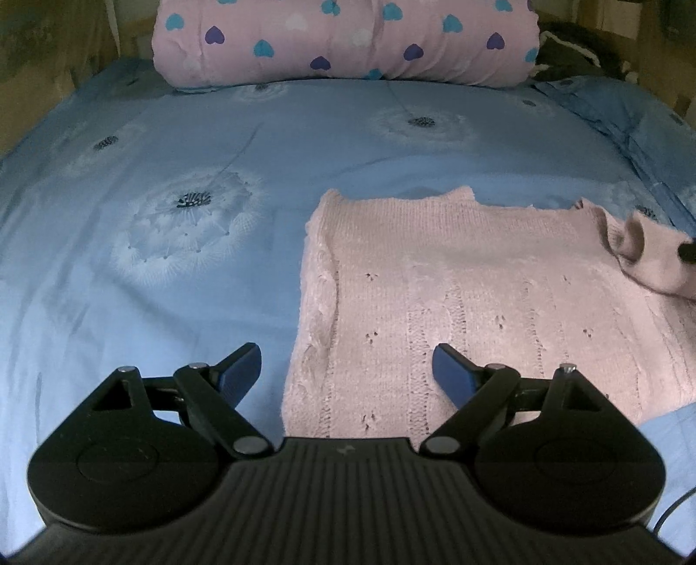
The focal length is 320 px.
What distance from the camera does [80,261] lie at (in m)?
0.263

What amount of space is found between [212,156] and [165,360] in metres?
0.298

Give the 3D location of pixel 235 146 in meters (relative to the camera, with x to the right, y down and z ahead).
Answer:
(-0.158, -0.179, 0.410)

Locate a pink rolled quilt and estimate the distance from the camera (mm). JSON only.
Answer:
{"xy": [349, 39], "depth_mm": 515}

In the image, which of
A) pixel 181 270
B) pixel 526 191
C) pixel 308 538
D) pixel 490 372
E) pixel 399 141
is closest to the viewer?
pixel 308 538

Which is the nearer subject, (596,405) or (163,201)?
(596,405)

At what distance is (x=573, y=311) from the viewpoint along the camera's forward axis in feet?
0.614

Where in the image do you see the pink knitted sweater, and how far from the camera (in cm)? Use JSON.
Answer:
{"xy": [457, 295], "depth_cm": 18.0}

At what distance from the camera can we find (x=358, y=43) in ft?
1.714

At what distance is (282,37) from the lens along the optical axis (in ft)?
1.642

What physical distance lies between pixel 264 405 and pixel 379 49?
2.111 ft

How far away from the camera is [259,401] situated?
0.602 ft

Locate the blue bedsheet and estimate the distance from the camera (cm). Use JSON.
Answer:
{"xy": [175, 209], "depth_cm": 30.9}

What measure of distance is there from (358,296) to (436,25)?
598 millimetres

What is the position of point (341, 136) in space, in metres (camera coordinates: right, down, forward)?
(-0.010, -0.191, 0.424)

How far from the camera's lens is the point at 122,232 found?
11.39 inches

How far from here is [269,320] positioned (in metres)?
0.223

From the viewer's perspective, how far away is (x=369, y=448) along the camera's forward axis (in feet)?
0.199

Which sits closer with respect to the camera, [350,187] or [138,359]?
[138,359]

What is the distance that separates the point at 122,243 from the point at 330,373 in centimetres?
26.3
